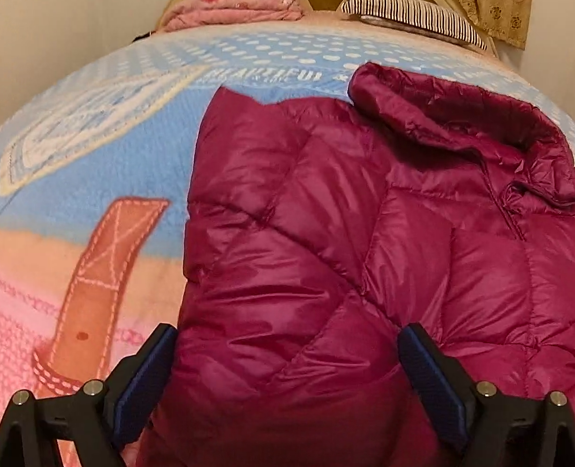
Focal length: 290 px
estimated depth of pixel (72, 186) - 20.3 centimetres
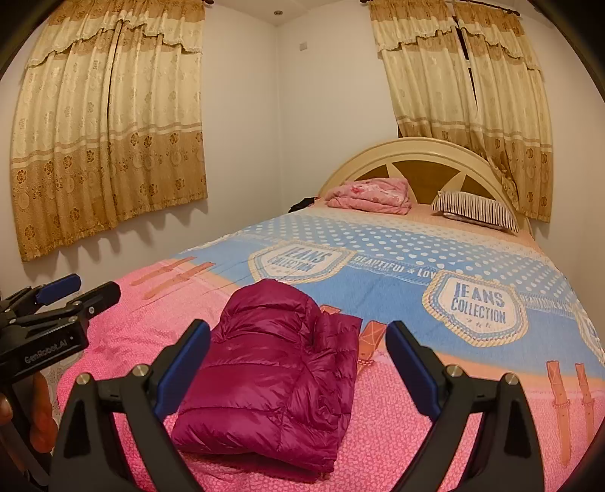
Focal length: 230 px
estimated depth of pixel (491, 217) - 104.3 centimetres
